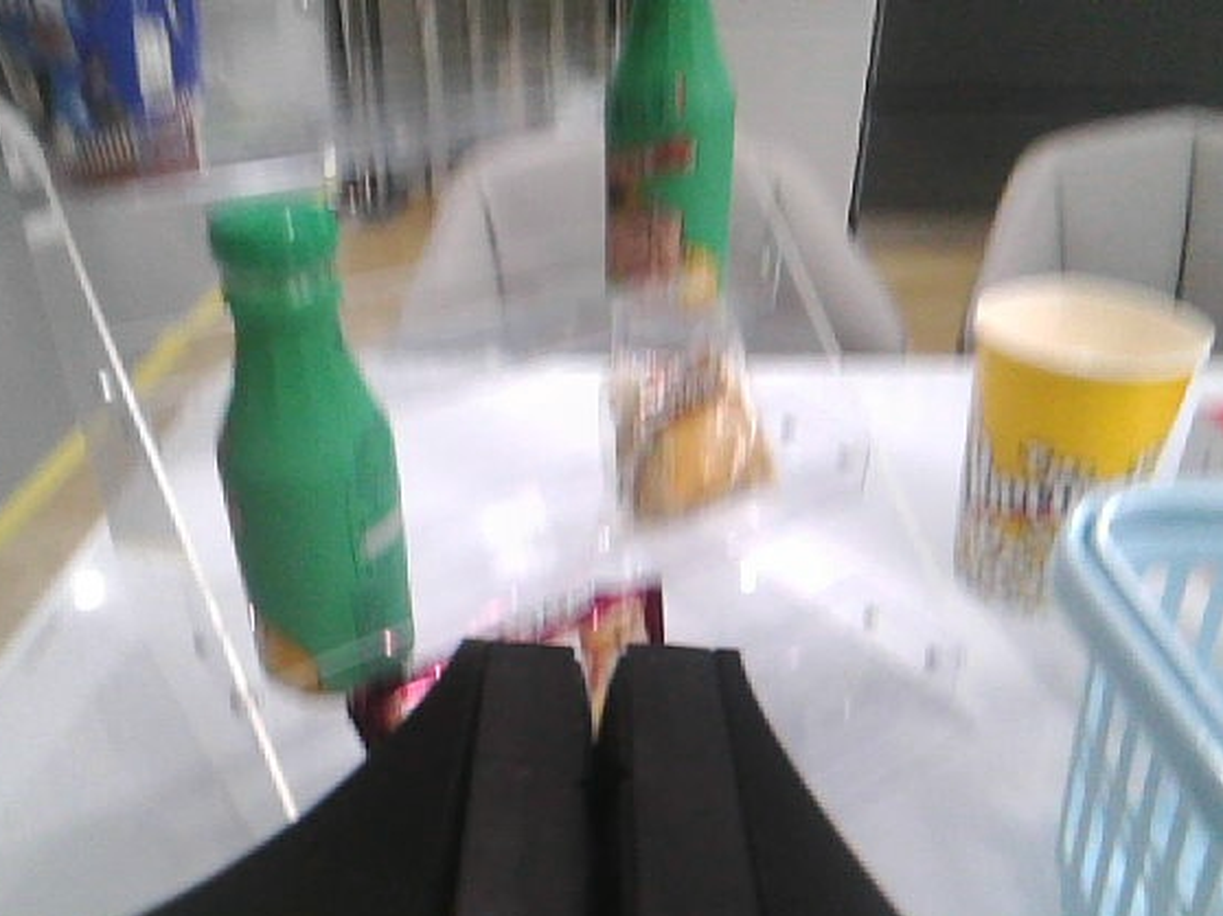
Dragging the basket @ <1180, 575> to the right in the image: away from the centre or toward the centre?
away from the centre

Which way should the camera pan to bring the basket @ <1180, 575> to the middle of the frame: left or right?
right

